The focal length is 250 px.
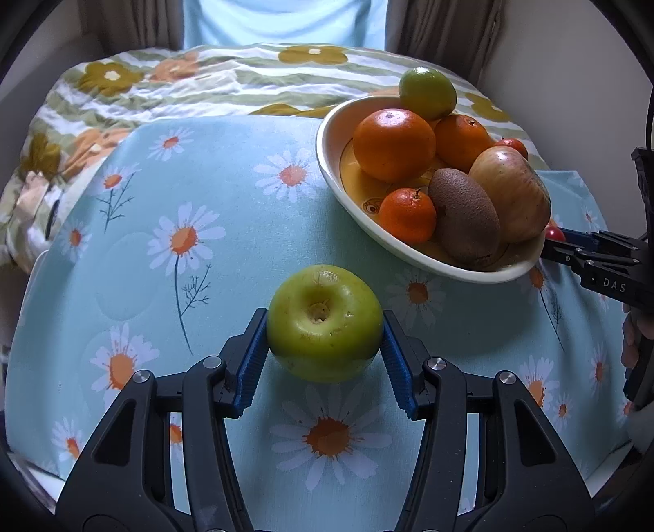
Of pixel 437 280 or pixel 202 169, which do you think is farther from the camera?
pixel 202 169

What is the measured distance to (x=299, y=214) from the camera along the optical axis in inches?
6.86

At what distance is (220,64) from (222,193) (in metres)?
0.87

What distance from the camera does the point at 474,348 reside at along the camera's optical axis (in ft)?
0.44

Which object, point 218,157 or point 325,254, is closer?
point 325,254

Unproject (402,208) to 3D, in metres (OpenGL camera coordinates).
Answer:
(0.045, 0.025, -0.141)

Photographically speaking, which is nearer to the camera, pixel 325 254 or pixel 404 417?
pixel 404 417

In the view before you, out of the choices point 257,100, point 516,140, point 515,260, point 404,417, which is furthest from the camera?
point 257,100

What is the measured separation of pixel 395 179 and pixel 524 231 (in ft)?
0.32

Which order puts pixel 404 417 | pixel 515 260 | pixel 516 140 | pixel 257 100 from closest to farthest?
1. pixel 404 417
2. pixel 515 260
3. pixel 516 140
4. pixel 257 100

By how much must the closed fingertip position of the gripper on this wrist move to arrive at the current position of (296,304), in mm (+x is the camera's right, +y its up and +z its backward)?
(-12, 12, 27)

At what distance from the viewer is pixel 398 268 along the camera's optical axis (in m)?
0.16

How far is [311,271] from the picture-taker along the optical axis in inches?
4.41

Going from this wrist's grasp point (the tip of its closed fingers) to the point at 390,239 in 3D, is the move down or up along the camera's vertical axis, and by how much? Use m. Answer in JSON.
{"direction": "up", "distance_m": 0.040}

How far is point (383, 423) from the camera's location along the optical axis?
112mm

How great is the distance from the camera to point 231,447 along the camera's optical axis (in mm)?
98

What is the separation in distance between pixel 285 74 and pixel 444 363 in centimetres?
85.7

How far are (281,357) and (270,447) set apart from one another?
0.06m

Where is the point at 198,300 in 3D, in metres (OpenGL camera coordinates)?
(-0.078, -0.031, -0.138)

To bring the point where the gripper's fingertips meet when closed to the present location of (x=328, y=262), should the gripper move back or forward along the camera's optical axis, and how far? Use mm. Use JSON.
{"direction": "forward", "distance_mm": 28}

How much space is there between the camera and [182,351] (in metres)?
0.12

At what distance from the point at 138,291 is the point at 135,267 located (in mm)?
20

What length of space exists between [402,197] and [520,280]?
0.13 meters

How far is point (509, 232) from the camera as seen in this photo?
0.14 meters

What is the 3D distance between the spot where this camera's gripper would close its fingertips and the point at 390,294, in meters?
0.04

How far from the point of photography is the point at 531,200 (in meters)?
0.12

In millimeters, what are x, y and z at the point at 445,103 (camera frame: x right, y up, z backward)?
(104, 128, -174)
